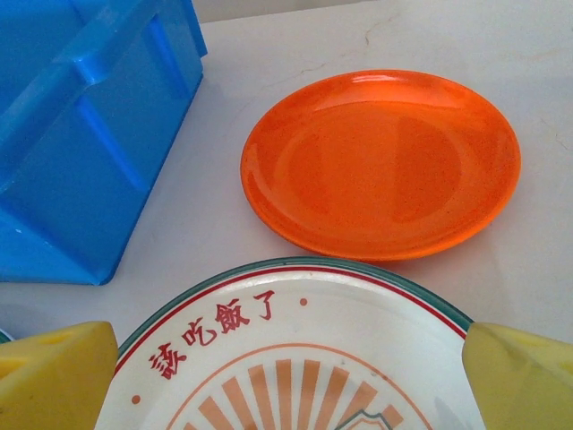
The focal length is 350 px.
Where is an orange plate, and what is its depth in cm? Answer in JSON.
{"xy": [380, 161], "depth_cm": 20.9}
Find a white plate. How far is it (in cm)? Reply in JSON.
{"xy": [295, 359], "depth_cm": 14.8}
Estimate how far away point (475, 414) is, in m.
0.12
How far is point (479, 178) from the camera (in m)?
0.18
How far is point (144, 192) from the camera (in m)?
0.22
